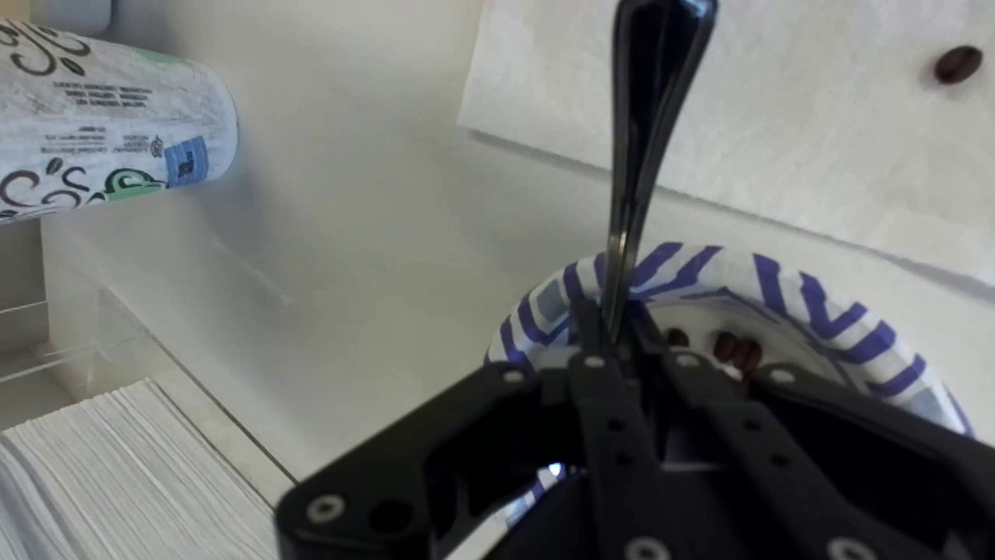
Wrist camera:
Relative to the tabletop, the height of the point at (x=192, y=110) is 1.0 inches.
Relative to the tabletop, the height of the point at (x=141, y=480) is 1.9 inches.
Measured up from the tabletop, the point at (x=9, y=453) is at 3.4 inches.
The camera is 7.6 inches above the tabletop.
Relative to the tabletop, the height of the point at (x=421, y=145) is 0.0 inches.
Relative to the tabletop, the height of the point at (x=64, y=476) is 2.9 inches.
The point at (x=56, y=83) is 3.1 inches above the tabletop.
